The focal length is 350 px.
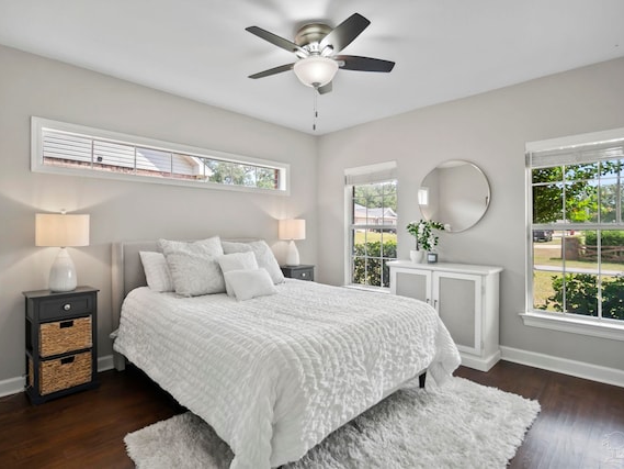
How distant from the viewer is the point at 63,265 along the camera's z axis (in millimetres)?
2782

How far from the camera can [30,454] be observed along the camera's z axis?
2.03 metres

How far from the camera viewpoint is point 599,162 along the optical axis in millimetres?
3088

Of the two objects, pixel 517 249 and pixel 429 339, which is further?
pixel 517 249

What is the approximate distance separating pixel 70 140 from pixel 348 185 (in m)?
3.25

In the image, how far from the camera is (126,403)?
262 cm

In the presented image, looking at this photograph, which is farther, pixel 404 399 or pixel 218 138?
pixel 218 138

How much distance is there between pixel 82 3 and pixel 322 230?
3727mm

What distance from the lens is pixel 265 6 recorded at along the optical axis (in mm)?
2254

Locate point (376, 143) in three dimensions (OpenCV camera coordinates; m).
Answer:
(0.85, -1.20, 4.64)

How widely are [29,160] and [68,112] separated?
0.53m

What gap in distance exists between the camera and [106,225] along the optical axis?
10.7 feet

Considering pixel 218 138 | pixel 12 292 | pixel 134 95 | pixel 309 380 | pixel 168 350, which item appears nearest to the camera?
pixel 309 380

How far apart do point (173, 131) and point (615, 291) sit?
4458 millimetres

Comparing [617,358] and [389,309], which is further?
[617,358]

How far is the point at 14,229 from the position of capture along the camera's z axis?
282cm

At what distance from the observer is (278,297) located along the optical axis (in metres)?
2.94

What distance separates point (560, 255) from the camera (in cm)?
334

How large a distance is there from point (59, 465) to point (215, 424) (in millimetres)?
932

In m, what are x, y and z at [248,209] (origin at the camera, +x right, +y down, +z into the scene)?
(-0.80, -0.32, 4.43)

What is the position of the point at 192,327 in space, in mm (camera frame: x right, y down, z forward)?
(-742, 579, 2189)

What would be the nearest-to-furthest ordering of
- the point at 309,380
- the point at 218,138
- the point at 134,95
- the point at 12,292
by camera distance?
the point at 309,380 < the point at 12,292 < the point at 134,95 < the point at 218,138

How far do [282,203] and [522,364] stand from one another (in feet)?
10.8
